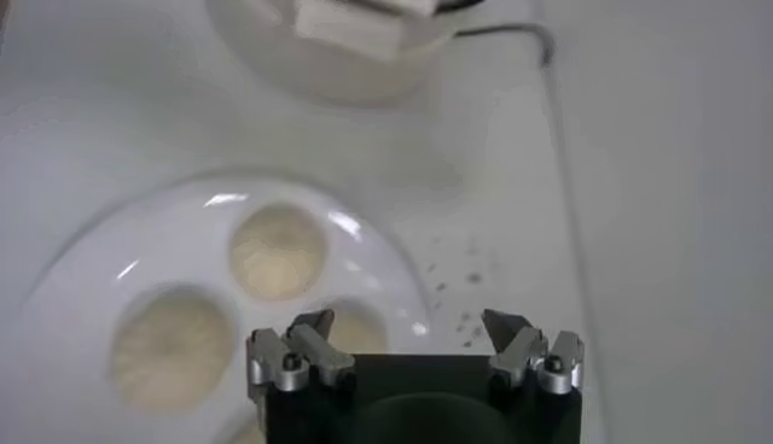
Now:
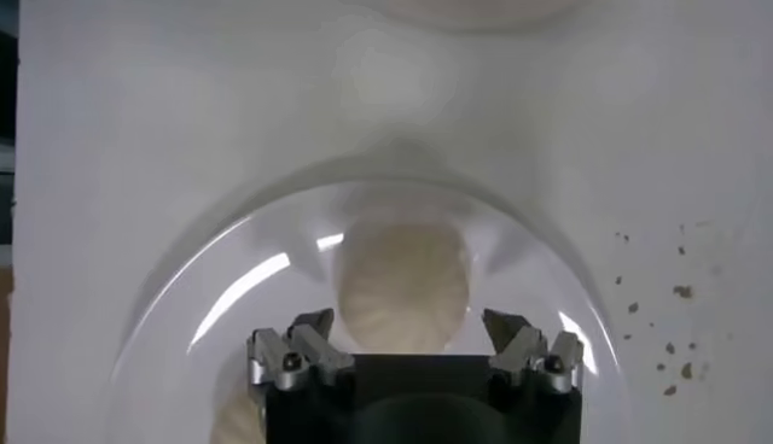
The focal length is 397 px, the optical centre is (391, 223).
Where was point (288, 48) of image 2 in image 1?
[259, 51]
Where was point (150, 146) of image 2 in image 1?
[147, 100]
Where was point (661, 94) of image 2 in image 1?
[512, 117]
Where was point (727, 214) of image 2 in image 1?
[555, 199]
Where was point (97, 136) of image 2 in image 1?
[107, 88]
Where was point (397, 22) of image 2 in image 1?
[338, 46]
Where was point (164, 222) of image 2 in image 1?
[150, 154]
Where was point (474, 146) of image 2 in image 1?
[384, 132]
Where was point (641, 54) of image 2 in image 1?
[500, 91]
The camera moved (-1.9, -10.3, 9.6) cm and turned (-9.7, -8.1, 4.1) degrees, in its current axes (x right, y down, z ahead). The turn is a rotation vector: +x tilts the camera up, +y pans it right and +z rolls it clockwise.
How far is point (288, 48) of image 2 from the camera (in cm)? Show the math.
In image 1: (259, 51)
Lens distortion: small
Corrected for the turn = (259, 51) rotated by (9.7, 8.1, -4.1) degrees = (295, -18)
Disparity in y = -18 - 48 = -66 px
Pixels from centre = -18 - 223 = -241 px
Depth = (focal length × move down - pixels from centre × move ahead) / disparity = (397 × (-10.3) - (-241) × 9.6) / (-66) = (-4089.1 - (-2313.6)) / (-66) = -1775.5 / (-66) = 26.9 cm
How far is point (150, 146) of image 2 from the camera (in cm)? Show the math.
In image 1: (147, 100)
Lens distortion: small
Corrected for the turn = (147, 100) rotated by (9.7, 8.1, -4.1) degrees = (196, 50)
Disparity in y = 50 - 146 = -96 px
Pixels from centre = 50 - 223 = -173 px
Depth = (focal length × move down - pixels from centre × move ahead) / disparity = (397 × (-10.3) - (-173) × 9.6) / (-96) = (-4089.1 - (-1660.8)) / (-96) = -2428.3 / (-96) = 25.3 cm
